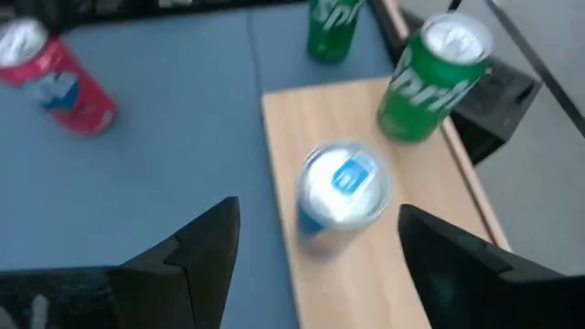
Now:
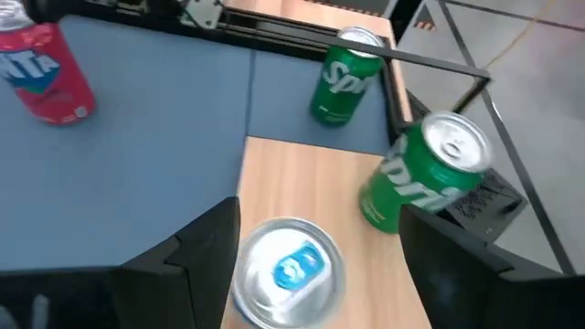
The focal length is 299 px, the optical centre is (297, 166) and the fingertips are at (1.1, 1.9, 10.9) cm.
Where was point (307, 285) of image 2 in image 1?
[361, 184]
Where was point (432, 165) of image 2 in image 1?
[439, 68]
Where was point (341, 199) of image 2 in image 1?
[362, 126]
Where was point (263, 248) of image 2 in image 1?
[318, 169]
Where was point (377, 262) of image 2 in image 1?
[408, 167]
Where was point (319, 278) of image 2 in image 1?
[369, 177]
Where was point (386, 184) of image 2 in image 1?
[399, 100]
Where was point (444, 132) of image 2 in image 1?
[443, 34]
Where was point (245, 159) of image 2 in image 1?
[267, 117]
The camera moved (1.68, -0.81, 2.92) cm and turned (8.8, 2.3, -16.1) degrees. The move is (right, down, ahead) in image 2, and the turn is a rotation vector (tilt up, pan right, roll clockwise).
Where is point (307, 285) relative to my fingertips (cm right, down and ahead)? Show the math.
In image 1: (361, 184)
Lens distortion: small
Without the rotation = (361, 184) rotated by (-8.8, -2.3, 16.1) degrees = (336, 246)
Parallax in y = 246 - 285 = -39 px
Pixels from centre = 246 - 166 = 80 px
Depth = (focal length × move down - pixels from centre × move ahead) / parallax = (299 × (-0.81) - 80 × 2.92) / (-39) = (-242.19 - 233.6) / (-39) = -475.79 / (-39) = 12.2 cm
Right of the camera = (x - centre x) × depth / focal length = (307 - 297) × 12.2 / 299 = 0.4 cm
Down from the camera = (y - centre y) × depth / focal length = (285 - 166) × 12.2 / 299 = 4.9 cm
Offset = (right, down, depth) - fingertips = (0.4, 4.9, 12.2) - (1.1, 1.9, 10.9) = (-0.7, 3.0, 1.3) cm
Would closing now pinch that exact spot? no
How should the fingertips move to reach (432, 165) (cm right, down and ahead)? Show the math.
In image 1: (439, 68)
Lens distortion: small
Without the rotation = (439, 68) rotated by (-8.8, -2.3, 16.1) degrees = (435, 157)
Parallax in y = 157 - 165 = -8 px, too small to triangulate
Estimated depth ≈ 21.1 cm
Right of the camera = (x - centre x) × depth / focal length = (432 - 297) × 21.1 / 299 = 9.5 cm
Down from the camera = (y - centre y) × depth / focal length = (165 - 166) × 21.1 / 299 = -0.1 cm
Offset = (right, down, depth) - fingertips = (9.5, -0.1, 21.1) - (1.1, 1.9, 10.9) = (8.4, -2.0, 10.2) cm
Would closing now pinch that exact spot? no
